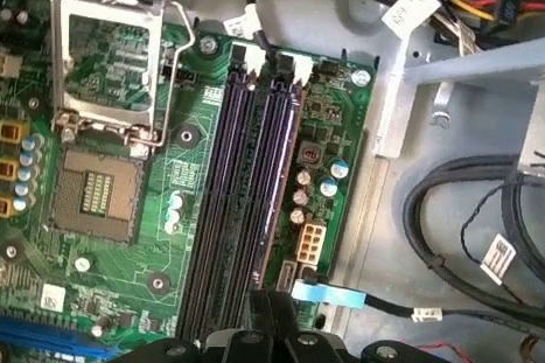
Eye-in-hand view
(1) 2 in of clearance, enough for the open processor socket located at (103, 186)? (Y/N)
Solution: Y
